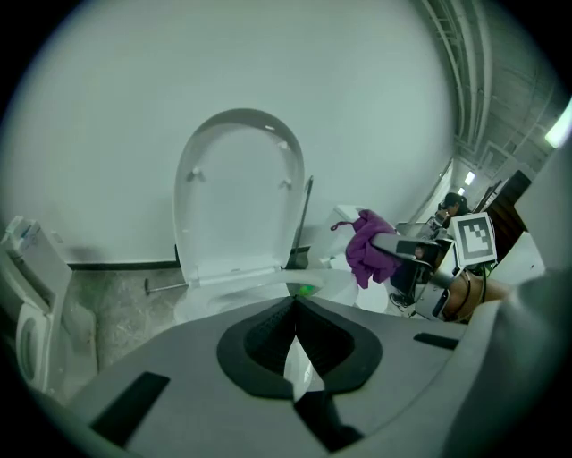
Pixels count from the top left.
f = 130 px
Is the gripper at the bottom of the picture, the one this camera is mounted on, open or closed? Its dark fingers are closed, with their tips together.
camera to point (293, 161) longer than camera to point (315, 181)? No.
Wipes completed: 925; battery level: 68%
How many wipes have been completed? 925 wipes
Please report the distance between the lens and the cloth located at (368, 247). It's 8.1 in away.
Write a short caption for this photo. A wrist camera looks at a white toilet against a pale wall, with a purple cloth held by another gripper on the right.
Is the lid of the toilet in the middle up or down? Up
